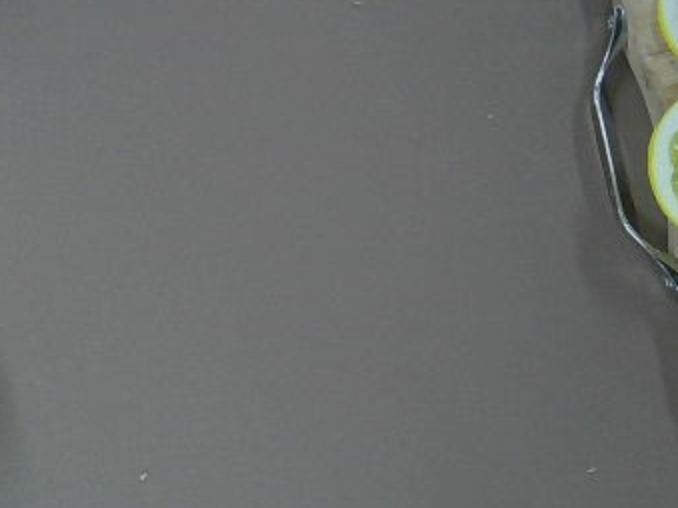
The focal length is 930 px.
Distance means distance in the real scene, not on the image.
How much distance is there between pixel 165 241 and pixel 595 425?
0.601 feet

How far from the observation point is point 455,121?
37.0 centimetres

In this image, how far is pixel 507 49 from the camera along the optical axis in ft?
1.217

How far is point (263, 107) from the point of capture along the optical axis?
14.57 inches

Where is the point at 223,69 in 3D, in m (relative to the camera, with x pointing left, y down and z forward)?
(0.047, -0.074, 0.370)

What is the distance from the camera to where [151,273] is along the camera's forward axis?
36.9 cm

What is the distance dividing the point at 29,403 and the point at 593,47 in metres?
0.265

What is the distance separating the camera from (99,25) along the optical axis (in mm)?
370

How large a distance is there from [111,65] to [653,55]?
211 millimetres

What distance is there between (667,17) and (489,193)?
0.093 m

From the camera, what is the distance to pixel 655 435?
0.370m

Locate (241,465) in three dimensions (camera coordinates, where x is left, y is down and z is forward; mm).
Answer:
(39, 83, 368)

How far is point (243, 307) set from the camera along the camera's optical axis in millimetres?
369

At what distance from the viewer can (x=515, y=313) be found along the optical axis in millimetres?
370

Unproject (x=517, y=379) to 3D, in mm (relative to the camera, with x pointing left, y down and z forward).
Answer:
(-69, 49, 369)

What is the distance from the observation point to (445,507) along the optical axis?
369 mm

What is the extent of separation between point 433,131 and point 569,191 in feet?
0.191

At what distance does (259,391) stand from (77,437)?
0.245 feet
